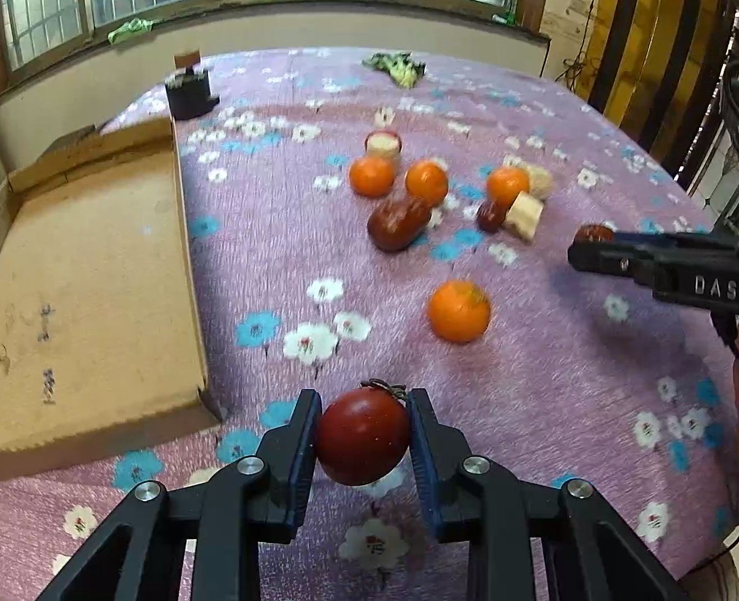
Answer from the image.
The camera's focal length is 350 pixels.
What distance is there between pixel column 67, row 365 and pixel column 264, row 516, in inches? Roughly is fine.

6 in

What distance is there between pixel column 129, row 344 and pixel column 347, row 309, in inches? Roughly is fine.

5 in

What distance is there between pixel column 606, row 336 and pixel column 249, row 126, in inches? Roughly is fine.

15 in

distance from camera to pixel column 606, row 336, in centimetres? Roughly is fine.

19 cm

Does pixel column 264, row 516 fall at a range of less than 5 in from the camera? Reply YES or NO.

YES

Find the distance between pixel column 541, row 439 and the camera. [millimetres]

148 mm

